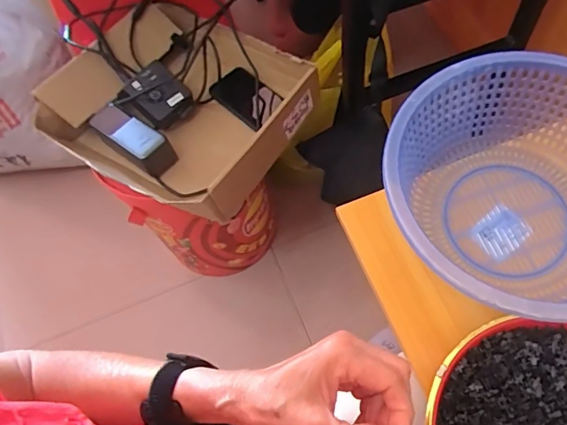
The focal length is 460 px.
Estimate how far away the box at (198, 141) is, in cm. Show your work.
Edge pixels: (71, 58), (282, 154)
True span: about 37.4 cm
Apparent span = sqrt((282 - 71)^2 + (154 - 58)^2) = 232 px
Distance from the camera = focal length * true span / apparent span = 460 * 37.4 / 232 = 74.2 cm
